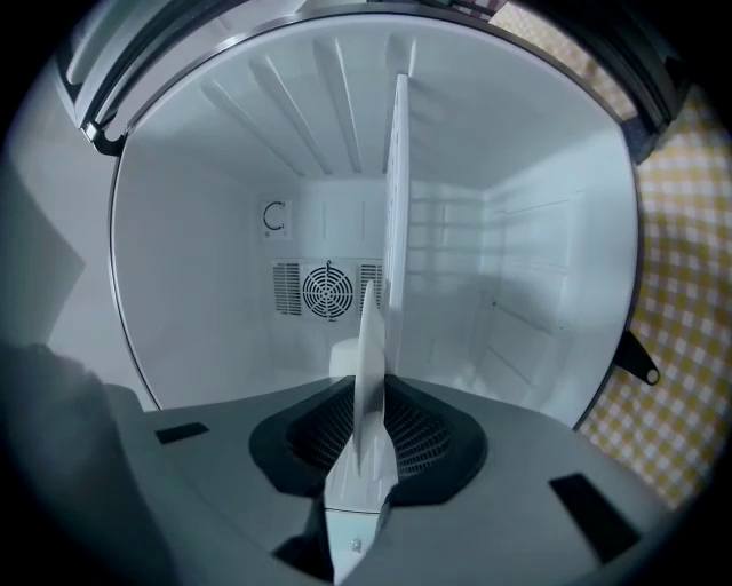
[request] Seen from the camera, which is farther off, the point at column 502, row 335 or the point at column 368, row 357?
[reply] The point at column 502, row 335.
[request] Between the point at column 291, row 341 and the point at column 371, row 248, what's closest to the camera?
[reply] The point at column 371, row 248.
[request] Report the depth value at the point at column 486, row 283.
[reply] 23.9 centimeters.
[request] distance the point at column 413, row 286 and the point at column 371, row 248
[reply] 8.6 centimeters.
